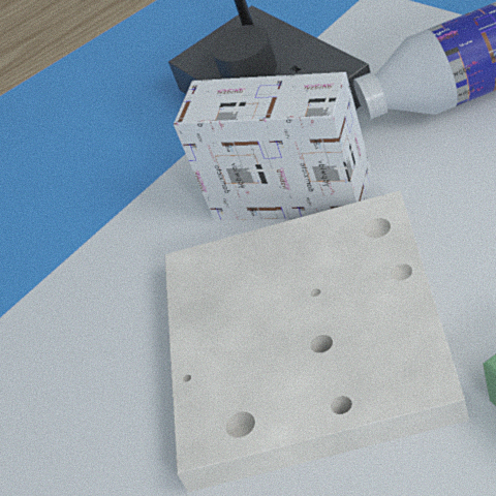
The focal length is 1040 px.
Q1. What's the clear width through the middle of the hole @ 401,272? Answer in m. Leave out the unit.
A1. 0.013

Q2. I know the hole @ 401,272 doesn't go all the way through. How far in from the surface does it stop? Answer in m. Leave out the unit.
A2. 0.006

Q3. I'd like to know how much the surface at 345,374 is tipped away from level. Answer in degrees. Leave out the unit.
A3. 0

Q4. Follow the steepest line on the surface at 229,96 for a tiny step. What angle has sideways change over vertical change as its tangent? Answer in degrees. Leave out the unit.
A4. 90

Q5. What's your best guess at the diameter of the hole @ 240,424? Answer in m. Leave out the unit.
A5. 0.017

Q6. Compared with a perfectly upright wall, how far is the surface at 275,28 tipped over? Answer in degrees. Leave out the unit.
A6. 90

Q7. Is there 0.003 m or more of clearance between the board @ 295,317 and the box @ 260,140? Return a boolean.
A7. True

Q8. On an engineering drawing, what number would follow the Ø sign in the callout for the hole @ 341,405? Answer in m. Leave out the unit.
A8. 0.012

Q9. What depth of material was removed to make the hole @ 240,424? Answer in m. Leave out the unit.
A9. 0.011

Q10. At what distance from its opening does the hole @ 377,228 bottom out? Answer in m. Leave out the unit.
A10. 0.007

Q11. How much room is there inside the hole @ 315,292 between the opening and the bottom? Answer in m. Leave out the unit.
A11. 0.004

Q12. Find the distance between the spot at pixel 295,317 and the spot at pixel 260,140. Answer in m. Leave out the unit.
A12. 0.118

